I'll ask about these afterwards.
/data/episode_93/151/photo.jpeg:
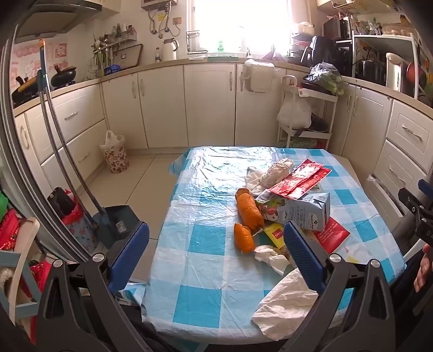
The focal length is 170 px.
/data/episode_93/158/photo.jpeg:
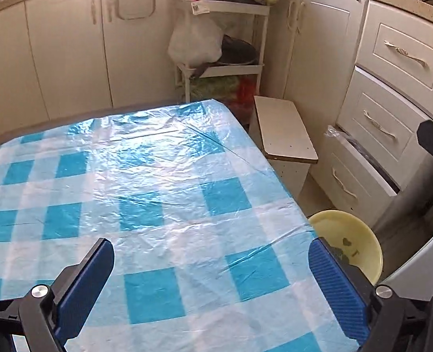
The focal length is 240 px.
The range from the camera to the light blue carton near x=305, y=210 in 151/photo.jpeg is twenty-one centimetres.
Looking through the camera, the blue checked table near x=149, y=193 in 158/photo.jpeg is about thirty-one centimetres away.
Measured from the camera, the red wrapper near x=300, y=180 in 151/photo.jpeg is twenty-seven centimetres away.
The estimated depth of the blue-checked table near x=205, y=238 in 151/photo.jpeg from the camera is twenty-five centimetres.
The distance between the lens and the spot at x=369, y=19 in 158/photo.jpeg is forty-seven centimetres.
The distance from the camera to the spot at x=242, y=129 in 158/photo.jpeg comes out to forty-three centimetres.
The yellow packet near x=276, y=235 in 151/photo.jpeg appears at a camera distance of twenty-three centimetres.
